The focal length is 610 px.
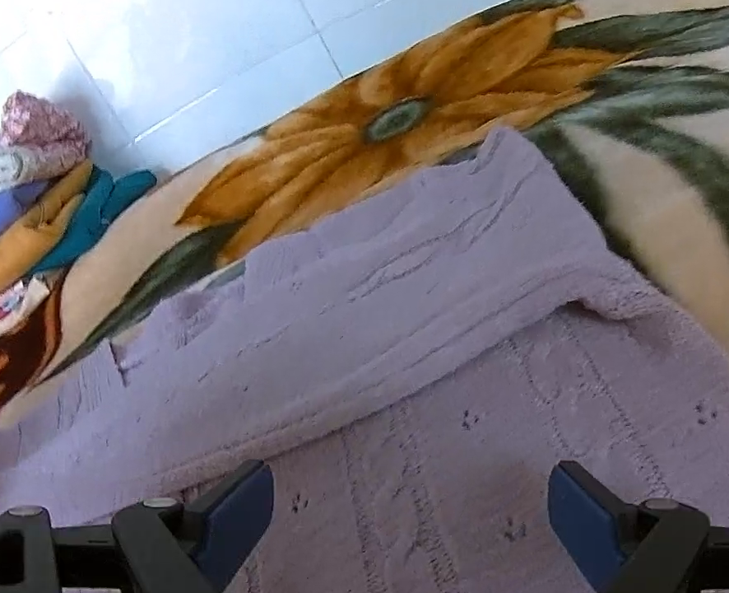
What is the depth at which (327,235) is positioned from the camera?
0.379 meters

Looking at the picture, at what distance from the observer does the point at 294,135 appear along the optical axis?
27.45 inches

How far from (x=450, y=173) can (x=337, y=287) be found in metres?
0.103

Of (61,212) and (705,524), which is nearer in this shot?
(705,524)

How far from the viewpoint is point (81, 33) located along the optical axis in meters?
0.805

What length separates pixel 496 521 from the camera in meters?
0.177

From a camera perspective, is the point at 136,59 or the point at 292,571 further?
the point at 136,59

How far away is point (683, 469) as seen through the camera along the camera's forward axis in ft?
0.522

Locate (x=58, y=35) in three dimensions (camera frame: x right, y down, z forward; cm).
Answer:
(-47.4, -40.2, 79.9)

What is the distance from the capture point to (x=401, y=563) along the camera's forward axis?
18.0 cm

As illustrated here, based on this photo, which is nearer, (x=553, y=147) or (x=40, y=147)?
(x=553, y=147)

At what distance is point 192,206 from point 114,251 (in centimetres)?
11.1

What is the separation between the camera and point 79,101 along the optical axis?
857mm

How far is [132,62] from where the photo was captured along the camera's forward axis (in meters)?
0.843

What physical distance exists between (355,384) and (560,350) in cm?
8.5

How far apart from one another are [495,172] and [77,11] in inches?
30.84

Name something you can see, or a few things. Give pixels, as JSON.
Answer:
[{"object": "lilac cable-knit cardigan", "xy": [451, 406]}]

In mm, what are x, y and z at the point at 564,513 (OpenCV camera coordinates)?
(40, 44, 115)
